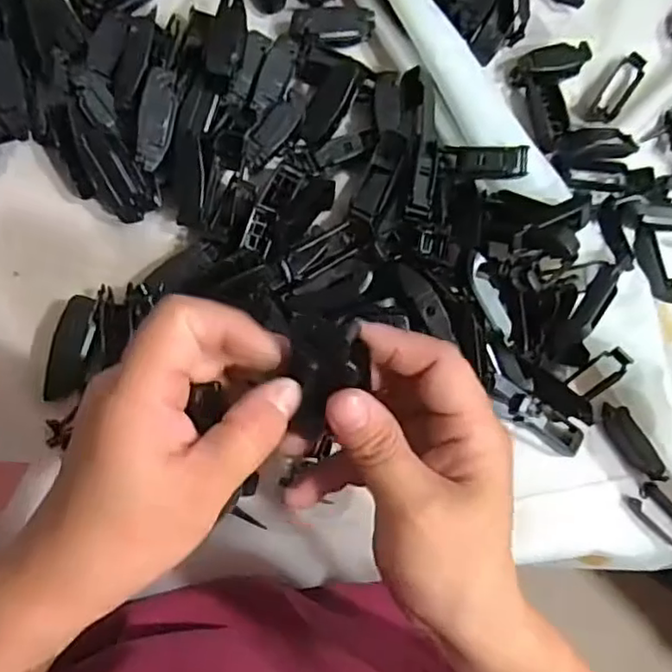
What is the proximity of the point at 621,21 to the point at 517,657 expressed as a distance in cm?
39.2

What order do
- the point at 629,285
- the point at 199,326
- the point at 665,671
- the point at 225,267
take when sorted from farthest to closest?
the point at 665,671
the point at 629,285
the point at 225,267
the point at 199,326

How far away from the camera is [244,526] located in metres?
0.33

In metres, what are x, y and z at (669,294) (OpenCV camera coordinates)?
(0.202, -0.025, 0.386)

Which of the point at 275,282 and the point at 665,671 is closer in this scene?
the point at 275,282

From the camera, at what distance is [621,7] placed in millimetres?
423

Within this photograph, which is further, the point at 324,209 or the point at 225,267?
the point at 324,209

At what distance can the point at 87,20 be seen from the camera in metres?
0.34

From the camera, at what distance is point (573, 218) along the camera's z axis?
0.34 meters

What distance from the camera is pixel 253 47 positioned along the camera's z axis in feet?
1.18

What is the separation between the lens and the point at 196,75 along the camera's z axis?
34.4 cm

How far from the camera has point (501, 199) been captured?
36.6 cm

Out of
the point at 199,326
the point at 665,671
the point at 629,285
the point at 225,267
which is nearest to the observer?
the point at 199,326

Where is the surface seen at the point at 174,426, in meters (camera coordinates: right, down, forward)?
(-0.055, 0.031, 0.209)

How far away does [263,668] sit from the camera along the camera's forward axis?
27.1cm

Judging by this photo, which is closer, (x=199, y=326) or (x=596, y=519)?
(x=199, y=326)

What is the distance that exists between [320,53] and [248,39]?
4.2 cm

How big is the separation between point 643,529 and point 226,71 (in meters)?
0.36

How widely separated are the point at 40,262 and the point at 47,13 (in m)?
0.13

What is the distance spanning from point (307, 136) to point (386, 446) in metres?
0.21

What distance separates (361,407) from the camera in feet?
0.73

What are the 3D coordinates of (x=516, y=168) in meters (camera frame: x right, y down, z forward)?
(0.099, -0.092, 0.353)

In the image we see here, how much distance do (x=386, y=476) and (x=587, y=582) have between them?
0.85 metres
